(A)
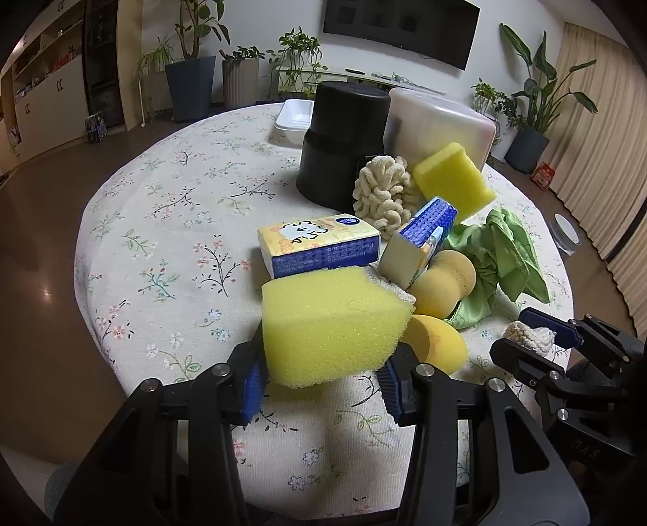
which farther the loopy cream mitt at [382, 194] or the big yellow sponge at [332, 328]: loopy cream mitt
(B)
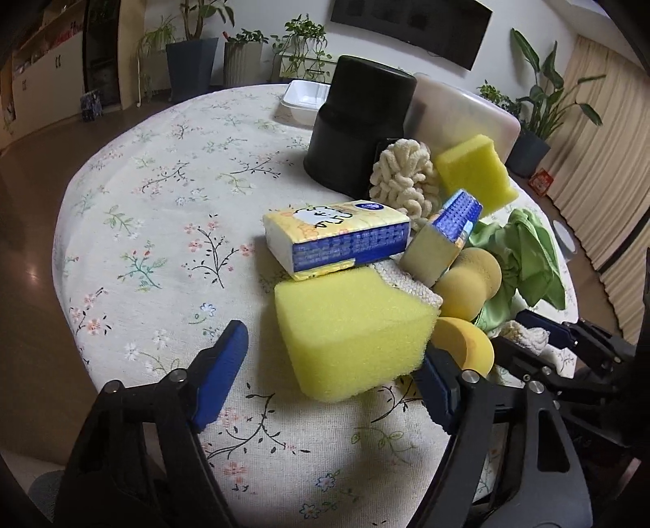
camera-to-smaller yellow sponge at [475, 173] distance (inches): 6.3
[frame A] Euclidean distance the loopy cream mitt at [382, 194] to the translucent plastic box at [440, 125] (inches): 3.4
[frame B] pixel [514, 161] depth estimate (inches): 75.0
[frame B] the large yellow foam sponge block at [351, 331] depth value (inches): 3.1
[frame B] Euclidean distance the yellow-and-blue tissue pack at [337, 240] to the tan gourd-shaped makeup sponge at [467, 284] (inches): 3.3
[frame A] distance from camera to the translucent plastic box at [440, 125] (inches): 7.0
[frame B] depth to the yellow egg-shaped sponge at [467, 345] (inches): 3.9
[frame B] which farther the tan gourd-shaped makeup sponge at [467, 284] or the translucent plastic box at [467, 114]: translucent plastic box
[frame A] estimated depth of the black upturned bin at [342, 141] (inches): 7.8
